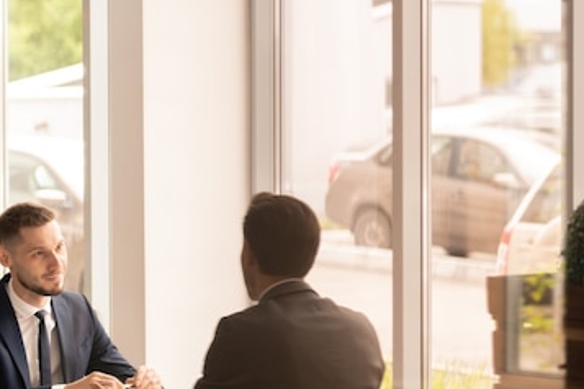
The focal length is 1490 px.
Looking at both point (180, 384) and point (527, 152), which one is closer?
point (527, 152)

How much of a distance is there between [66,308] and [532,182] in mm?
1425

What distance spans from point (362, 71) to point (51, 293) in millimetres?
1059

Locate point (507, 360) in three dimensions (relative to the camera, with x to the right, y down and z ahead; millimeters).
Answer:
(515, 396, 3561)

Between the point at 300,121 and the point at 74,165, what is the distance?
2.27 metres

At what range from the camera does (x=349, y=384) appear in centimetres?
368

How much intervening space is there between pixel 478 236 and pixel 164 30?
137cm

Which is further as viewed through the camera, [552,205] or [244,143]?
[244,143]

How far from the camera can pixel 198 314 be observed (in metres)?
4.26

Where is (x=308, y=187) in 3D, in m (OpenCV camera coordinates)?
(0.04, -0.02, 4.10)

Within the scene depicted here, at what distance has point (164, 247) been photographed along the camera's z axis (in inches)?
180

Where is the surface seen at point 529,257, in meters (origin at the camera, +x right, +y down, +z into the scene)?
(0.56, 0.15, 3.55)

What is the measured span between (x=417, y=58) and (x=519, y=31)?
381 millimetres

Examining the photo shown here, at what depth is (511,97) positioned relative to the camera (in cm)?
366

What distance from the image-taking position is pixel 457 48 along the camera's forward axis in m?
3.79

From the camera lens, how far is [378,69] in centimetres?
404

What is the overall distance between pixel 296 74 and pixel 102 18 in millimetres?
2015

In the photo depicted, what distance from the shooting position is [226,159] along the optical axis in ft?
14.2

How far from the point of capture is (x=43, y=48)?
21.6ft

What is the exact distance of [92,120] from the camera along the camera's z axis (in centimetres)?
593

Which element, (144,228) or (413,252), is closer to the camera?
(413,252)
